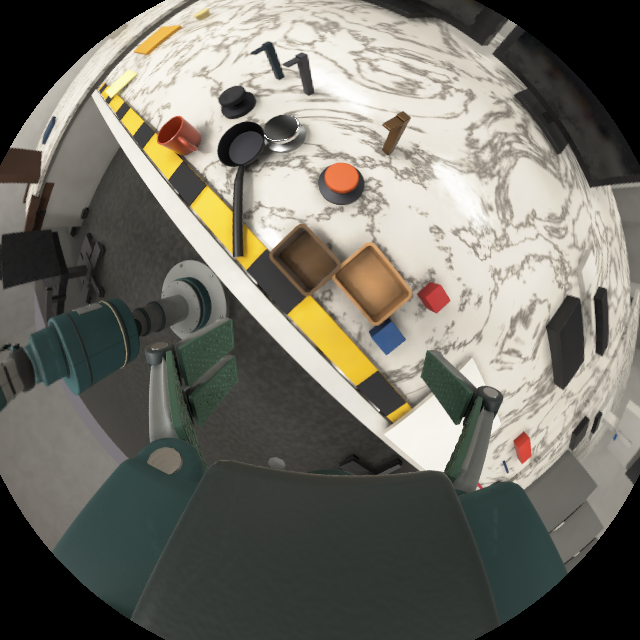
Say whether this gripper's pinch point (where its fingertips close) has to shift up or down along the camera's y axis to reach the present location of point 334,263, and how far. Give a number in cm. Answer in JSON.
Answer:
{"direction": "up", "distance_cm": 14.0}

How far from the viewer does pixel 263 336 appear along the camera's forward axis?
1.263 m

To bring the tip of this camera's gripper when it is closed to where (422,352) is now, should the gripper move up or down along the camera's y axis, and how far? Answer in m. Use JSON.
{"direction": "down", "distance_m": 0.039}

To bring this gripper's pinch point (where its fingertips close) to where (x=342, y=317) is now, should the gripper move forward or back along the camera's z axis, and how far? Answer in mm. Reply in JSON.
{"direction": "forward", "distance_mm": 252}

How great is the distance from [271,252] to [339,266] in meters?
0.120

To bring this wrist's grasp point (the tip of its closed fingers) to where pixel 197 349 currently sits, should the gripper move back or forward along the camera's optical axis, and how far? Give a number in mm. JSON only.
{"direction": "back", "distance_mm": 53}

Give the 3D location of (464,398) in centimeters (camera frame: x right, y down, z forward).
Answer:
(8.8, 4.8, 10.3)

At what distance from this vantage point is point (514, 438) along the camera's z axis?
1.629ft

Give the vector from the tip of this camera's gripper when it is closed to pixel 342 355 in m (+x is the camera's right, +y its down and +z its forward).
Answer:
(0.038, 0.039, 0.254)

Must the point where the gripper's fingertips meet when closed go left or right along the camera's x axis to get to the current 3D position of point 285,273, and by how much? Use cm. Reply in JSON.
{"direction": "left", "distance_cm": 6.7}

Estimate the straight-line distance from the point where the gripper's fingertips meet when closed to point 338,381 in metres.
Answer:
0.299

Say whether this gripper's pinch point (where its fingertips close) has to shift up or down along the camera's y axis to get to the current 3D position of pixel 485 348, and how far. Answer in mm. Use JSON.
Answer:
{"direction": "down", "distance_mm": 38}

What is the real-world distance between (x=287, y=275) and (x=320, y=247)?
0.286 feet

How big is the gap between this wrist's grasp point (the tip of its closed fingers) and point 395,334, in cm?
25.0

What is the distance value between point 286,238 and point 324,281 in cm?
9.9

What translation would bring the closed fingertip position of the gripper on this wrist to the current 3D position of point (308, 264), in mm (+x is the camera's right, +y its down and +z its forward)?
(-30, -139, 227)

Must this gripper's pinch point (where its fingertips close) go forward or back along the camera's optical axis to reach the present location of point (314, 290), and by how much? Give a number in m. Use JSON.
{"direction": "forward", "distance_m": 0.192}

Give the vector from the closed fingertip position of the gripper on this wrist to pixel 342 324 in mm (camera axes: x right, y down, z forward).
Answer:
(37, -24, 256)

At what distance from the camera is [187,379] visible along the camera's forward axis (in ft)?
0.357

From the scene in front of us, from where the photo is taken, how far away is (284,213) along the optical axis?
14.89 inches
